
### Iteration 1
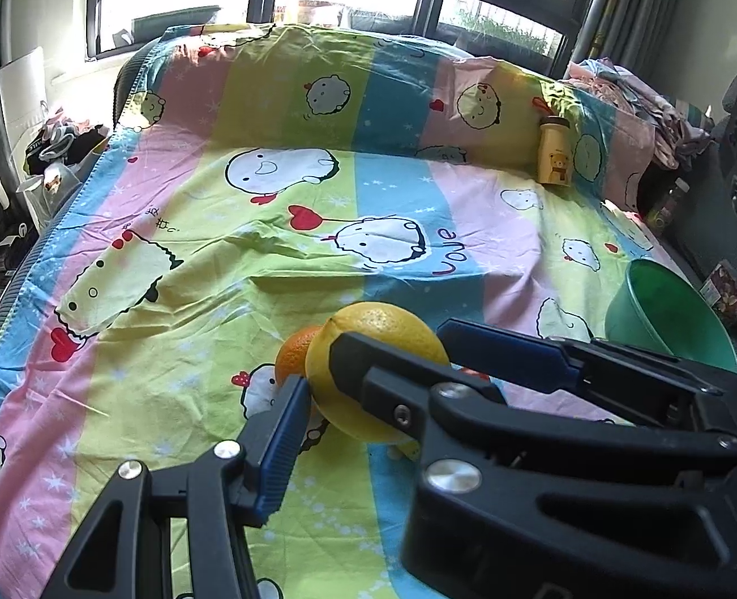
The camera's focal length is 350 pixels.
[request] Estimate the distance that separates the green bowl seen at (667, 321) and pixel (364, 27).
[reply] 1265 mm.
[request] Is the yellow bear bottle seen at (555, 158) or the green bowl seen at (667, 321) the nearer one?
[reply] The green bowl.
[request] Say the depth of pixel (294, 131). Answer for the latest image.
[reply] 522 mm.
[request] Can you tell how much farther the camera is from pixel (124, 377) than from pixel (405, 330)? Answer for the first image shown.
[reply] 111 mm.

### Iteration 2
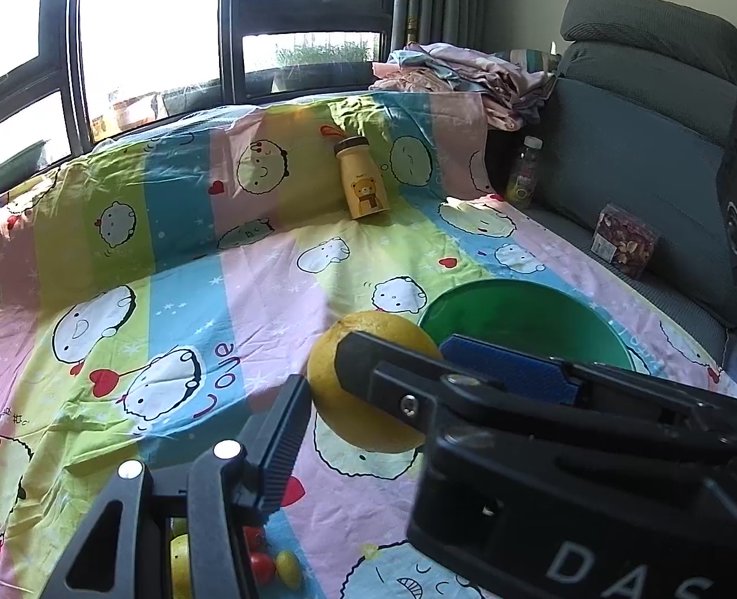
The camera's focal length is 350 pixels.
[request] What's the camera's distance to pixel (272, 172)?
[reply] 538 mm.

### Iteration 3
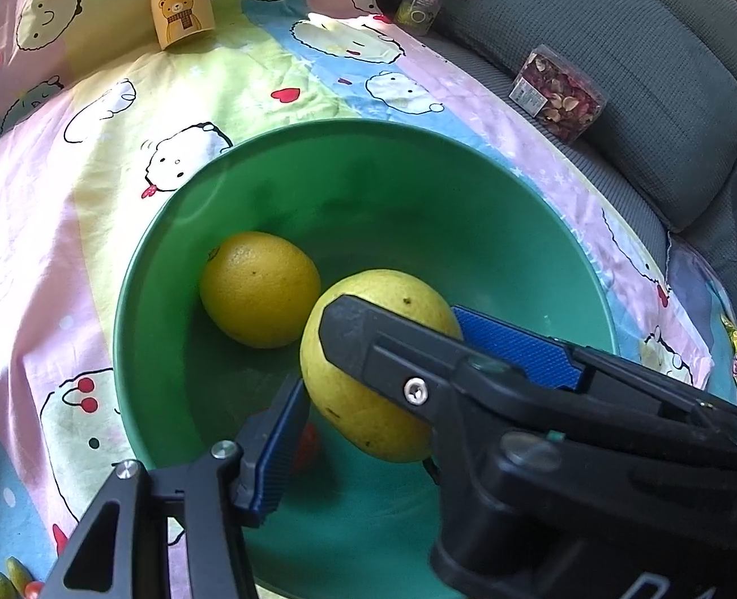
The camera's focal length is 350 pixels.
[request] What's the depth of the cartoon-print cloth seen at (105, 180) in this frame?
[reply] 179 mm.
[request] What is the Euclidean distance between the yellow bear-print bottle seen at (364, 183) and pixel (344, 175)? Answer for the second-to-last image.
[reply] 39 mm.
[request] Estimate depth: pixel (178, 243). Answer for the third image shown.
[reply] 120 mm.

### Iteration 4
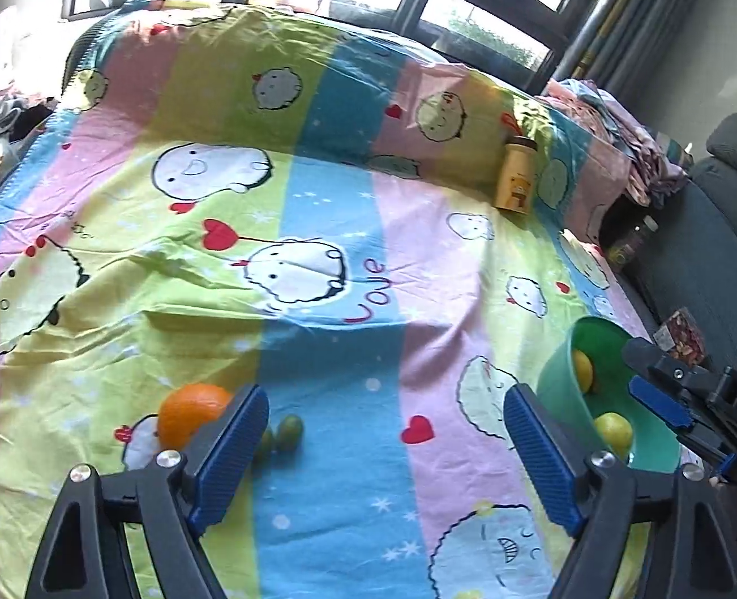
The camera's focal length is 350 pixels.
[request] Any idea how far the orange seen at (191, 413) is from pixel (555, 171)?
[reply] 726 mm.
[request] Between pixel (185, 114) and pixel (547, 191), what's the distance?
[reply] 682 mm.

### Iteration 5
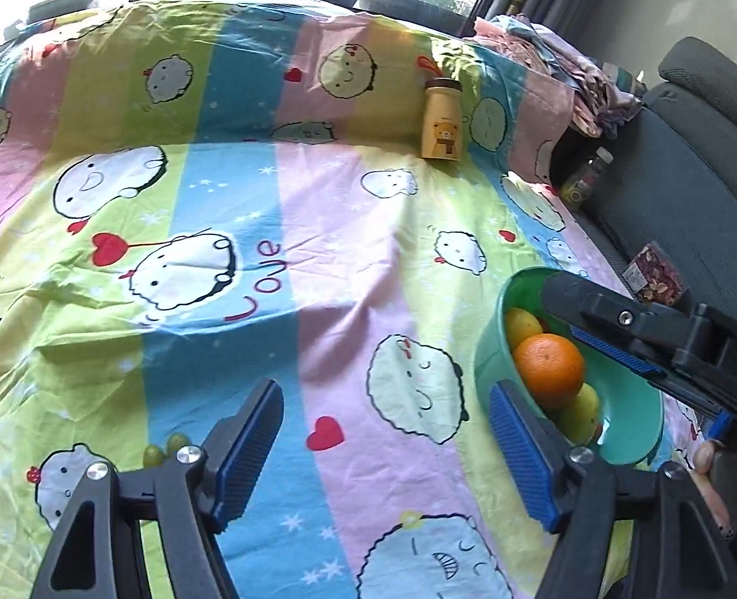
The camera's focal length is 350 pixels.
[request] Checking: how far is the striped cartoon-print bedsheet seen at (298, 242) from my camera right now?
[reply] 323 mm.
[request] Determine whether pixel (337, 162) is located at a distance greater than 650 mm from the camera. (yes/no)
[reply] No.
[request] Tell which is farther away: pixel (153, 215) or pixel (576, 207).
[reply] Pixel (576, 207).
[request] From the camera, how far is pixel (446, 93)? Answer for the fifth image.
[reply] 462 mm.

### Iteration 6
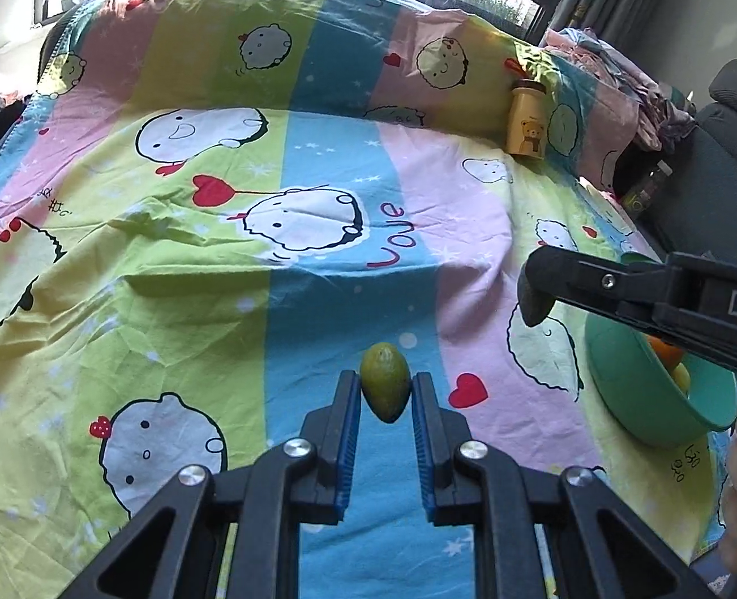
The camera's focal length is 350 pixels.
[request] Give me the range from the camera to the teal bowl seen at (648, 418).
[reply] 191 mm.
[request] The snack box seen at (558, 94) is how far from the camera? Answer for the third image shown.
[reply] 346 mm.
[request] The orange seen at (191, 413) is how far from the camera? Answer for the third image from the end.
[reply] 176 mm.
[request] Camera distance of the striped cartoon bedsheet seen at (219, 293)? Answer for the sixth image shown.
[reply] 197 mm.
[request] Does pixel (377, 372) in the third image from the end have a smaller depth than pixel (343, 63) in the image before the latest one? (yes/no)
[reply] Yes.
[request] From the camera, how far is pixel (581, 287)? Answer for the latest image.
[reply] 102 mm.
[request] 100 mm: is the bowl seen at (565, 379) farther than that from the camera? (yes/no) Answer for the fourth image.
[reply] Yes.
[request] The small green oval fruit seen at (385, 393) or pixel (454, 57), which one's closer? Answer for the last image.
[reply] The small green oval fruit seen at (385, 393).
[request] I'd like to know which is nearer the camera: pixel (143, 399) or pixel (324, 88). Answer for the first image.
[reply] Pixel (143, 399).
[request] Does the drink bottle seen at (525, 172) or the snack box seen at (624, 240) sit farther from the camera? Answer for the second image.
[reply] The drink bottle.
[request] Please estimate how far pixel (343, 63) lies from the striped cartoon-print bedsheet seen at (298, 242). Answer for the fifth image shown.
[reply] 305 mm.
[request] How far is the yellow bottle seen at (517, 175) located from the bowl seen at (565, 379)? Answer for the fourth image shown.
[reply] 392 mm.
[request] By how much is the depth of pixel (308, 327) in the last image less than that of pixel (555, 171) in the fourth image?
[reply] 393 mm.
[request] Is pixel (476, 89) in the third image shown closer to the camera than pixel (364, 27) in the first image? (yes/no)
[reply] Yes.
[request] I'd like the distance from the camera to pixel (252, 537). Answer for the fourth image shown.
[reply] 177 mm.
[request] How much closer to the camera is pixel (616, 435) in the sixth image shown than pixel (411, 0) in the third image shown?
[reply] 177 mm.
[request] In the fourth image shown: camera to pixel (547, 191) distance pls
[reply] 625 mm.
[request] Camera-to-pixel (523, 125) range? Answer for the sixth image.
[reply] 461 mm.
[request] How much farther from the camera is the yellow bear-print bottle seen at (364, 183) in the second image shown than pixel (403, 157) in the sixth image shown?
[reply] 172 mm.
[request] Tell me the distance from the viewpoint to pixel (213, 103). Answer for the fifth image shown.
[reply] 410 mm.
